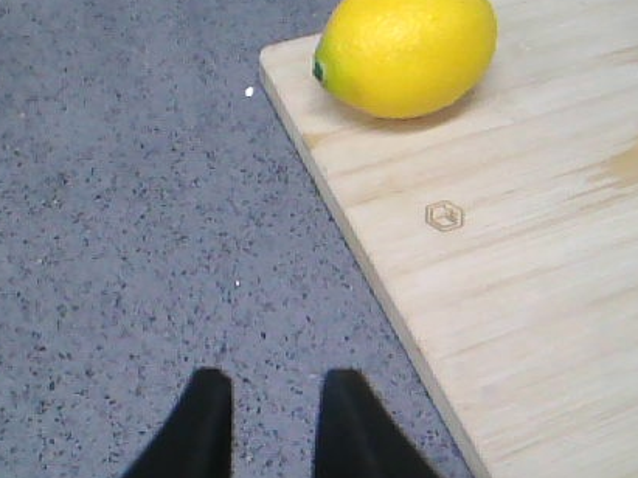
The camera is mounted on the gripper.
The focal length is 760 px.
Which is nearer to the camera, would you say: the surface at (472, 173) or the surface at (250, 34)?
The surface at (472, 173) sits closer.
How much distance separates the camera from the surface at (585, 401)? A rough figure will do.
About 0.28 meters from the camera.
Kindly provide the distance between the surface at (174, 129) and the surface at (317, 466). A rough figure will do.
I get 0.30 meters.
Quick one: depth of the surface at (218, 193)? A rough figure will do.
The surface at (218, 193) sits about 0.36 meters away.
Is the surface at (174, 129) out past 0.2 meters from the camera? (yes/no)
Yes.
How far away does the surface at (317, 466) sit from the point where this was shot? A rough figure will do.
It's about 0.11 meters away.
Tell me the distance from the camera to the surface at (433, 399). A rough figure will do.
Depth: 0.29 meters.
